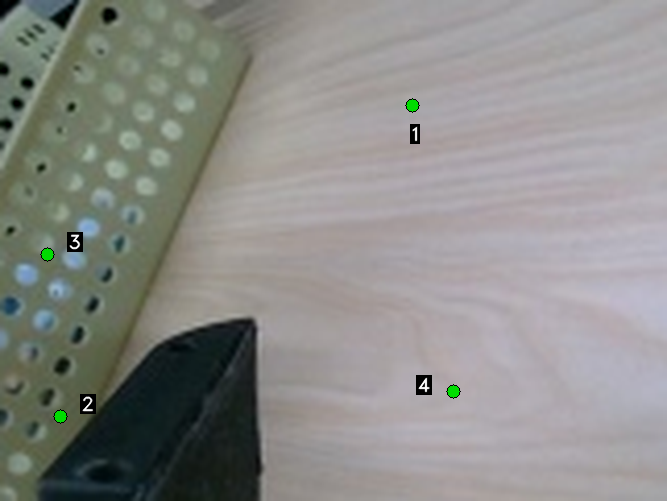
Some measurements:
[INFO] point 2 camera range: 40.4 cm
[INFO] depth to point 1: 32.2 cm
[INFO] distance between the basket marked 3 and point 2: 7.1 cm
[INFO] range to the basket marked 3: 40.1 cm
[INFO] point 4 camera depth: 23.6 cm
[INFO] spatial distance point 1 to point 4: 12.3 cm
